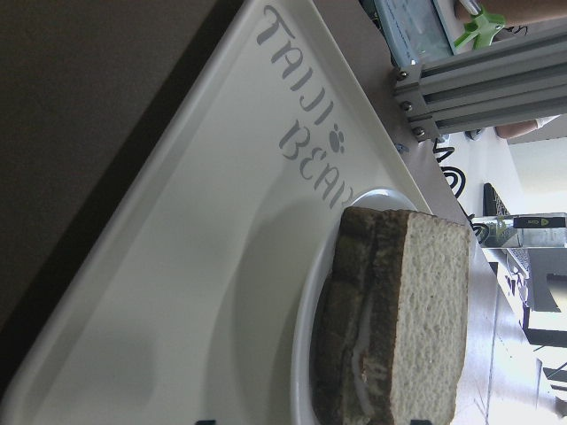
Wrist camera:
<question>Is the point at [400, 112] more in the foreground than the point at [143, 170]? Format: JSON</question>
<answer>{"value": false}</answer>
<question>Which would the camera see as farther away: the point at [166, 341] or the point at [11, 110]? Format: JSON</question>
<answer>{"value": "point at [166, 341]"}</answer>
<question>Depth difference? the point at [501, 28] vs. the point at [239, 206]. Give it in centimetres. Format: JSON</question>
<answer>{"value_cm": 59.3}</answer>
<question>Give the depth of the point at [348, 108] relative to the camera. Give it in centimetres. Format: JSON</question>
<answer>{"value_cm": 29.7}</answer>
